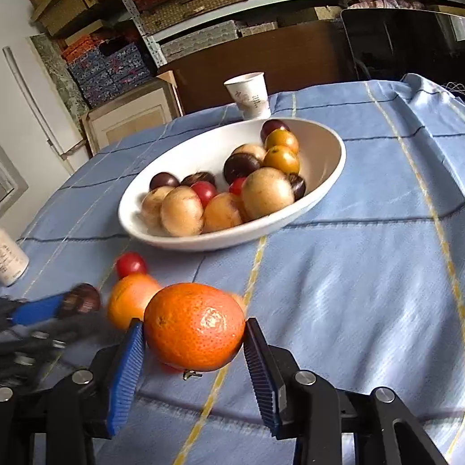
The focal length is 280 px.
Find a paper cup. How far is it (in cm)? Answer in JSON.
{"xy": [247, 89], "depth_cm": 41.2}
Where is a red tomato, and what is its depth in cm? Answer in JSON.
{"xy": [129, 264], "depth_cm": 24.4}
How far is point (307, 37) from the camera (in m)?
0.844
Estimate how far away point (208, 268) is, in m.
0.238
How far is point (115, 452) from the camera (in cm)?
14.3
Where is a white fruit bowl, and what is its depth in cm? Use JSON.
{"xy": [322, 155], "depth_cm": 26.5}
